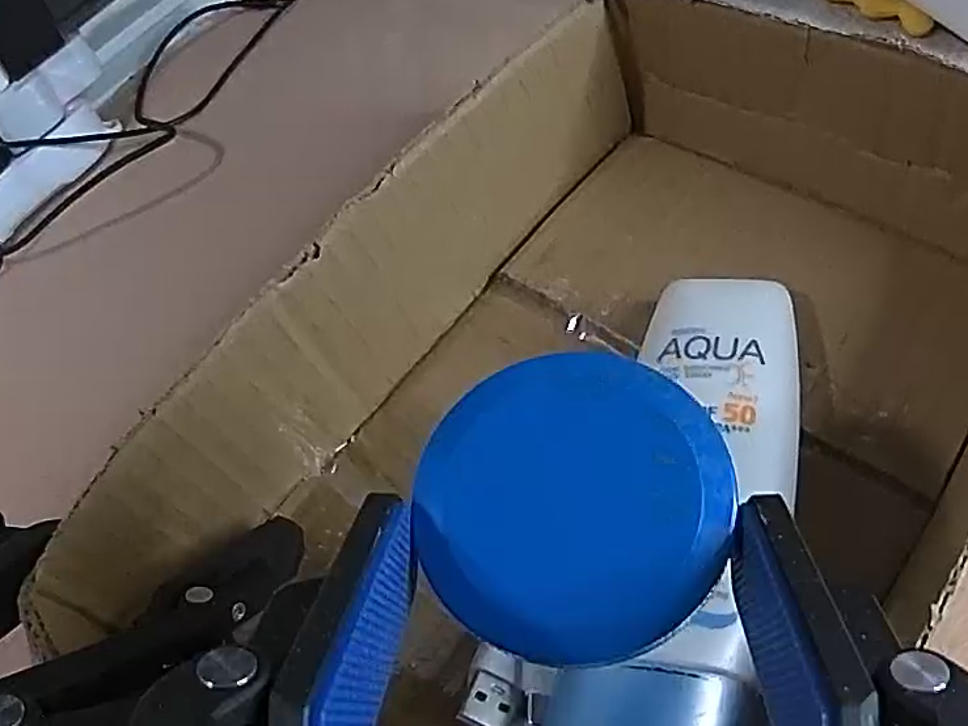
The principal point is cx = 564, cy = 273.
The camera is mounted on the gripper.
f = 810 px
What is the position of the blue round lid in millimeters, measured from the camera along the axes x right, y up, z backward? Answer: (1, -25, -113)
